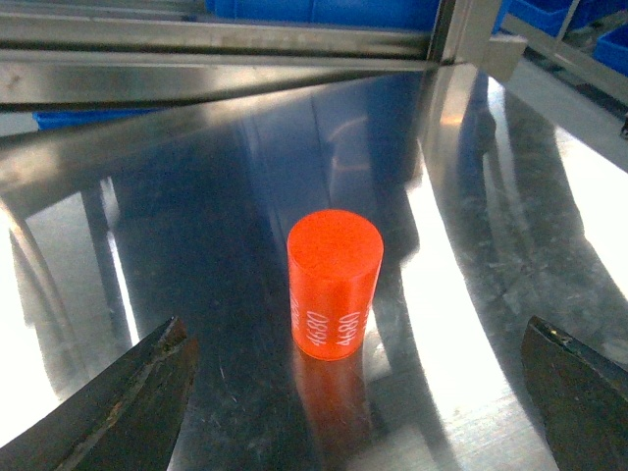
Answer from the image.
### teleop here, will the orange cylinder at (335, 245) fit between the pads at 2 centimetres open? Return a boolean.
False

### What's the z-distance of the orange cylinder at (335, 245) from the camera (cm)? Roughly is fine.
20

